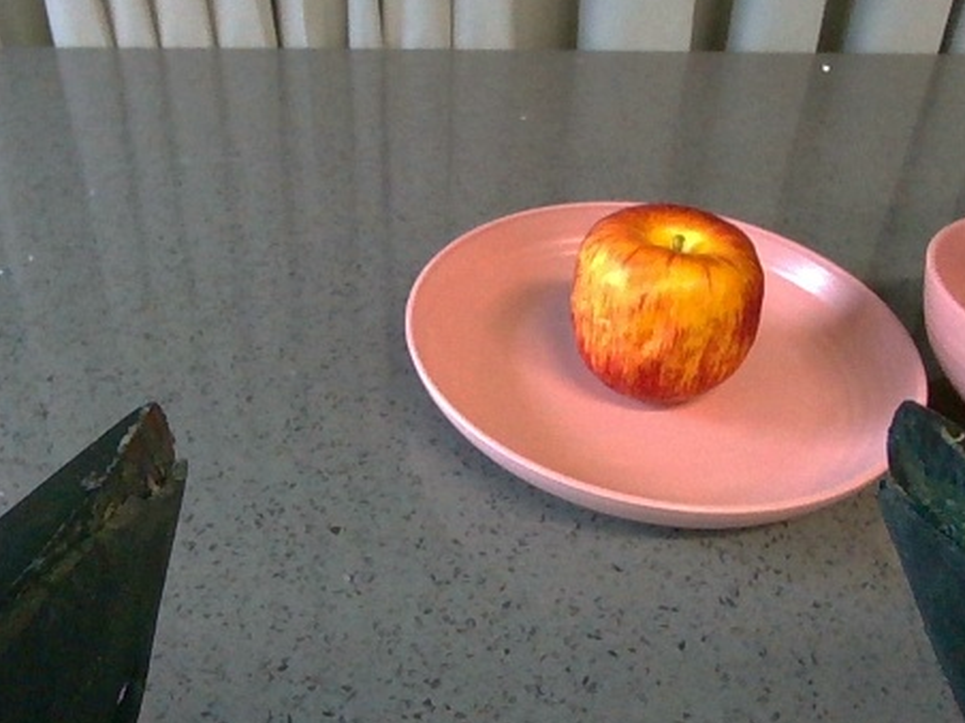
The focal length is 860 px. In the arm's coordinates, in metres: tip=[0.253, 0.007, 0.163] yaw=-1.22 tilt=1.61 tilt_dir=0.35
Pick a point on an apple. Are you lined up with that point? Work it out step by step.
Apple: at (669, 303)
Spot straight below the gripper: below the image
Gap right in the image ≈ 0.071 m
Gap up in the image ≈ 0.166 m
Image right, in the arm's axes = (cos(yaw), sin(yaw)) = (cos(-1.22), sin(-1.22)) = (0.344, -0.939)
Image up, in the arm's axes = (-sin(yaw), cos(yaw)) = (0.939, 0.344)
Move = gap right × image right + gap up × image up = 0.071 × (0.344, -0.939) + 0.166 × (0.939, 0.344) = (0.180, -0.010) m
Target = tip + move = (0.253, 0.007) + (0.180, -0.010) = (0.433, -0.003) m
Distance to move = √(0.180² + (-0.010)²) = 0.180 m
Lined up (within 0.02 m)? 0.180 ≥ 0.02, so no
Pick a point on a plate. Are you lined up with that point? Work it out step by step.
Plate: at (504, 372)
Spot straight below the gripper: below the image
Gap right in the image ≈ 0.021 m
Gap up in the image ≈ 0.196 m
Image right, in the arm's axes = (cos(yaw), sin(yaw)) = (cos(-1.22), sin(-1.22)) = (0.344, -0.939)
Image up, in the arm's axes = (-sin(yaw), cos(yaw)) = (0.939, 0.344)
Move = gap right × image right + gap up × image up = 0.021 × (0.344, -0.939) + 0.196 × (0.939, 0.344) = (0.191, 0.048) m
Target = tip + move = (0.253, 0.007) + (0.191, 0.048) = (0.444, 0.055) m
Distance to move = √(0.191² + 0.048²) = 0.197 m
Lined up (within 0.02 m)? 0.197 ≥ 0.02, so no
